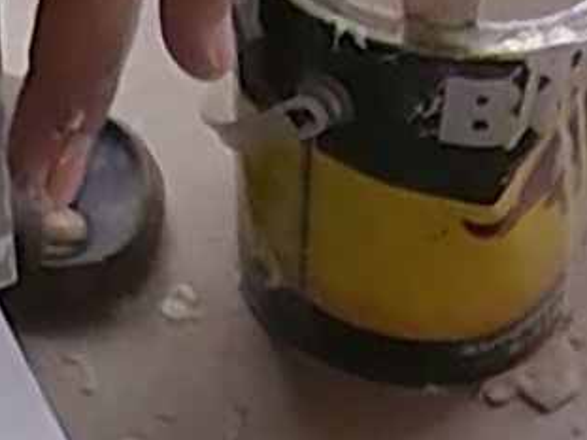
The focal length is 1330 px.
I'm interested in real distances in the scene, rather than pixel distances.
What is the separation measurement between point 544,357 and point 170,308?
16.8cm

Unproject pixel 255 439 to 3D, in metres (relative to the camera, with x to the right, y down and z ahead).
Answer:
(-0.016, 0.092, 0.561)

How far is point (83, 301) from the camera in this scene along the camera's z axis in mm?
608

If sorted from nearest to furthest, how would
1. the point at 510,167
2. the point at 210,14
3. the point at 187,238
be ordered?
the point at 210,14 → the point at 510,167 → the point at 187,238

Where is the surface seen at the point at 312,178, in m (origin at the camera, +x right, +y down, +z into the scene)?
(0.007, -0.015, 0.496)

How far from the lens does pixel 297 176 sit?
50.4 cm

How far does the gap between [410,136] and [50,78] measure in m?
0.239

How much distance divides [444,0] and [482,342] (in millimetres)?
165

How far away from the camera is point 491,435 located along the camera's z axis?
0.563m

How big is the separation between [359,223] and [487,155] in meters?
0.060

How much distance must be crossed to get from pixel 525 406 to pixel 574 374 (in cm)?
2.5

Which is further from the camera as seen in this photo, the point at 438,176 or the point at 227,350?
the point at 227,350

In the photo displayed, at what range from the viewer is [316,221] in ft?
1.666

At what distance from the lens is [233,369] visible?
1.915ft

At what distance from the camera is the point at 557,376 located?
1.876ft

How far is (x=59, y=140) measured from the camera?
23.1cm

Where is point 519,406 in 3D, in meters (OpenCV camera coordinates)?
(0.097, 0.080, 0.571)

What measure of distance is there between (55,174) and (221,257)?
386mm

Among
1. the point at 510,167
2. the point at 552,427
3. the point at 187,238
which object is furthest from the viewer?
the point at 187,238

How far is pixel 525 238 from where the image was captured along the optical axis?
510 millimetres

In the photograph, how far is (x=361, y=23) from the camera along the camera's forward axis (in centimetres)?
42.8

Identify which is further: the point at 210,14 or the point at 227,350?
the point at 227,350
